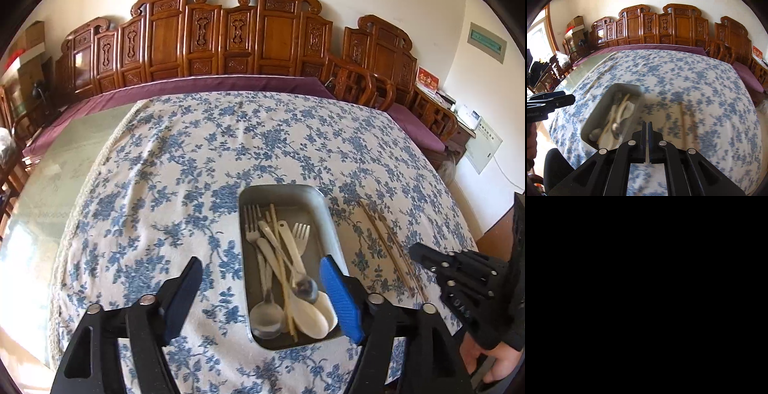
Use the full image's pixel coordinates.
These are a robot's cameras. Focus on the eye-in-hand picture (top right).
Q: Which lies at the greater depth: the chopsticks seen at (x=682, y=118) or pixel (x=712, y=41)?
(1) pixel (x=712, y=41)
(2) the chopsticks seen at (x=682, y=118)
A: 1
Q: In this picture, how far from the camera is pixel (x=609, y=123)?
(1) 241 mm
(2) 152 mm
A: 1
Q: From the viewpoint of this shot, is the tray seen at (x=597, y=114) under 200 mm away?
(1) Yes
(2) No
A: 2
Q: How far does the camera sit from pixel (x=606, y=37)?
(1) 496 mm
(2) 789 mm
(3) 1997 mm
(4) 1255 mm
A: 4
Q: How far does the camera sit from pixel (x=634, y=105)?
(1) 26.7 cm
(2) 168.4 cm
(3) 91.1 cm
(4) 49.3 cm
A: 1
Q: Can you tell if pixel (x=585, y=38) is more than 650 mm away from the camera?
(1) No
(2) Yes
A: 2
